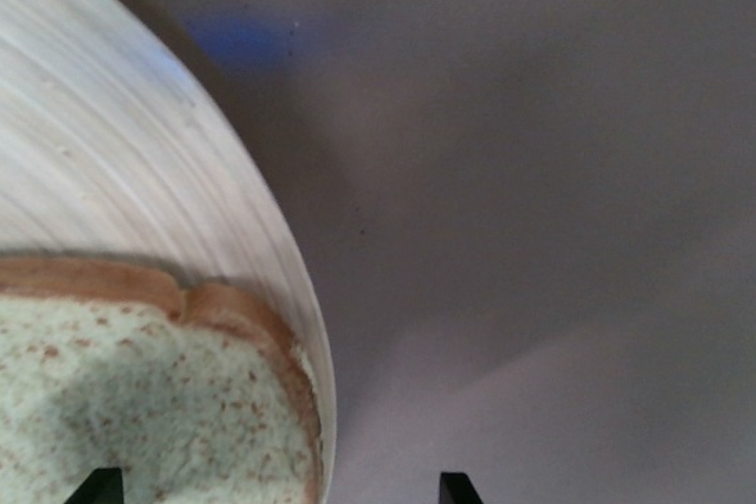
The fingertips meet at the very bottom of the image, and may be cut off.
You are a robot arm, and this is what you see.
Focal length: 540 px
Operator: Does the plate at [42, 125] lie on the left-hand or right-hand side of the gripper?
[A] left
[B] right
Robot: [A] left
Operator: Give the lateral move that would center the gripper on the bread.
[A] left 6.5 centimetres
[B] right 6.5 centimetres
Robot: [A] left 6.5 centimetres
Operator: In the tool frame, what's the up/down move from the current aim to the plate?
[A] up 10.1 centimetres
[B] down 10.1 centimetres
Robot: [A] up 10.1 centimetres
